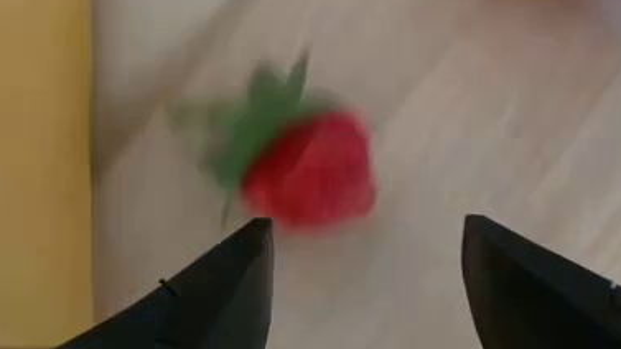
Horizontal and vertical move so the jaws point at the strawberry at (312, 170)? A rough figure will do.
left: 0.01 m, then up: 0.01 m
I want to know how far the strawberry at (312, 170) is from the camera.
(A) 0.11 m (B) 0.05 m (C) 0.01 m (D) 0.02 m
A
